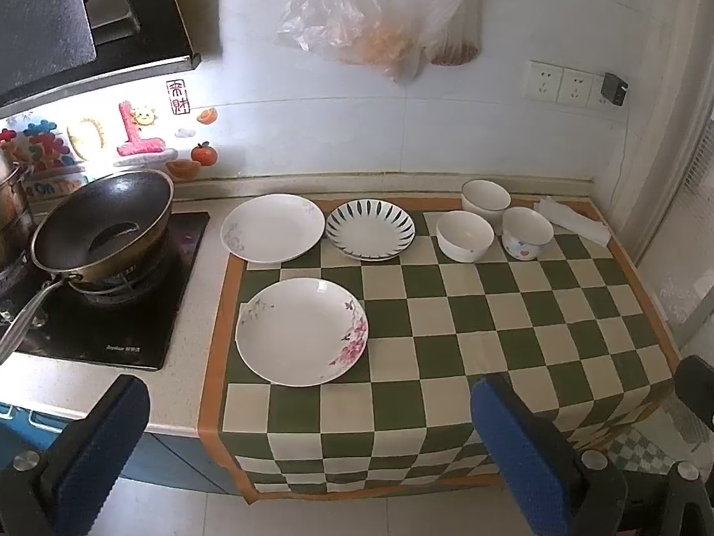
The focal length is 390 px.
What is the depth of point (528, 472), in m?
0.07
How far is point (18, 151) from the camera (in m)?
0.80
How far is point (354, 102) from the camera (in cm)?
73.7
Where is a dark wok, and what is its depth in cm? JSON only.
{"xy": [102, 228], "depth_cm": 74.3}
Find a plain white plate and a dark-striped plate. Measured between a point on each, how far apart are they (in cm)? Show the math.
Plain white plate: pixel (273, 228), depth ≈ 81.0 cm
Dark-striped plate: pixel (372, 228), depth ≈ 79.2 cm
Offset in the image plane ≈ 20.3 cm
Depth offset = 81.0 - 79.2 = 1.8 cm
Distance = √(offset in the image plane² + depth offset²) = √(20.3² + 1.8²) = 20.4 cm
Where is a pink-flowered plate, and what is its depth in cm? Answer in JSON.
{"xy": [300, 331], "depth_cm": 62.9}
